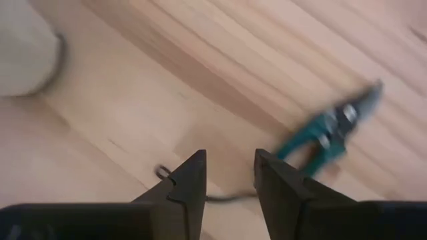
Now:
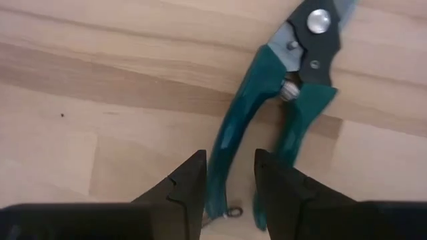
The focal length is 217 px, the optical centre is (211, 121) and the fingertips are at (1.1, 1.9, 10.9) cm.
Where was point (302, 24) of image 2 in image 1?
[341, 109]
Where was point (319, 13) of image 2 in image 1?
[351, 107]
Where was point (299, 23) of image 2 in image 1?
[340, 109]
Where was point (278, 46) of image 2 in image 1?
[326, 116]
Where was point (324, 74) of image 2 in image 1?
[344, 140]
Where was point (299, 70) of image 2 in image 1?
[332, 134]
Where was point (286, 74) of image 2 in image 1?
[326, 132]
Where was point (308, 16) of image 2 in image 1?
[344, 106]
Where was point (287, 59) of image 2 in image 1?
[328, 125]
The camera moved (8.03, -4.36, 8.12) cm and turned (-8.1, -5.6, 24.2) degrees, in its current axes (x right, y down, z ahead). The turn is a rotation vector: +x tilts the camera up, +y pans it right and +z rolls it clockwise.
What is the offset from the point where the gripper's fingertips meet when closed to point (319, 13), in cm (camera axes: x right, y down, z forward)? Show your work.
In image 1: (351, 107)
Lens distortion: small
With the camera's turn undone = (351, 107) rotated by (8.1, 5.6, -24.2) degrees = (362, 7)
Disparity in x = 362 - 319 = 43 px
Pixels from centre = 362 - 211 = 151 px
Depth = (focal length * move right - pixels from centre * move ahead) / disparity = (217 * 8.03 - 151 * 8.12) / 43 = (1742.51 - 1226.12) / 43 = 516.39 / 43 = 12.0 cm
Right of the camera = (x - centre x) * depth / focal length = (319 - 211) * 12.0 / 217 = 6.0 cm
Down from the camera = (y - centre y) * depth / focal length = (13 - 121) * 12.0 / 217 = -6.0 cm
From the fingertips = (right, down, depth) - fingertips = (6.0, -6.0, 12.0) - (1.1, 1.9, 10.9) = (4.9, -7.9, 1.1) cm
Would the fingertips close on that exact spot? no
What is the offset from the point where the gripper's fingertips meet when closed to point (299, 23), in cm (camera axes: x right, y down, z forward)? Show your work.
In image 1: (340, 109)
Lens distortion: small
With the camera's turn undone = (340, 109) rotated by (8.1, 5.6, -24.2) degrees = (350, 14)
Disparity in x = 350 - 299 = 51 px
Pixels from centre = 350 - 211 = 139 px
Depth = (focal length * move right - pixels from centre * move ahead) / disparity = (217 * 8.03 - 139 * 8.12) / 51 = (1742.51 - 1128.68) / 51 = 613.83 / 51 = 12.0 cm
Right of the camera = (x - centre x) * depth / focal length = (299 - 211) * 12.0 / 217 = 4.9 cm
Down from the camera = (y - centre y) * depth / focal length = (23 - 121) * 12.0 / 217 = -5.4 cm
From the fingertips = (right, down, depth) - fingertips = (4.9, -5.4, 12.0) - (1.1, 1.9, 10.9) = (3.8, -7.3, 1.1) cm
Would the fingertips close on that exact spot? no
